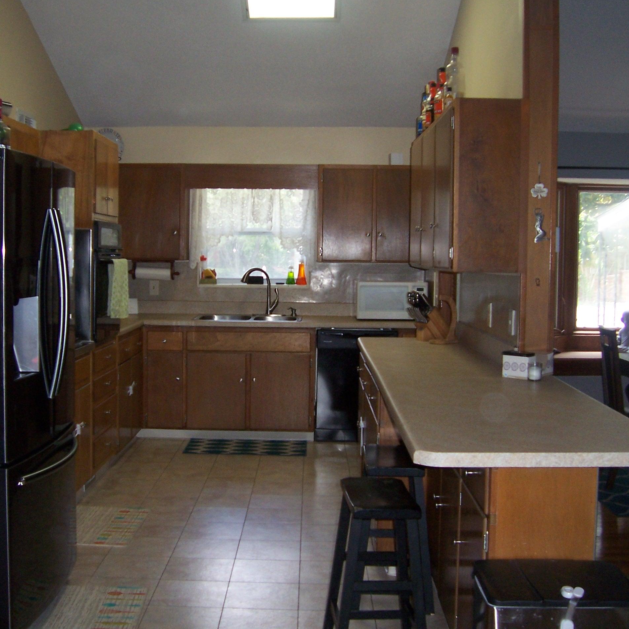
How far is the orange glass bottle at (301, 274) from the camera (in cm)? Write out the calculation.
Opposite edges: (301, 261), (301, 285)
Actual size: about 19.6 cm
Size in the image = 285 - 261 = 24 px
Focal length: about 880 px
Depth = focal length * actual size / size in the image = 880 * 19.6 / 24 = 718.7 cm
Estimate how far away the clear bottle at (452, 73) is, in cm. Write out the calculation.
Opposite edges: (452, 47), (451, 99)
Actual size: about 25.0 cm
Size in the image = sqrt((452 - 451)^2 + (99 - 47)^2) = 52 px
Depth = focal length * actual size / size in the image = 880 * 25.0 / 52 = 423.1 cm
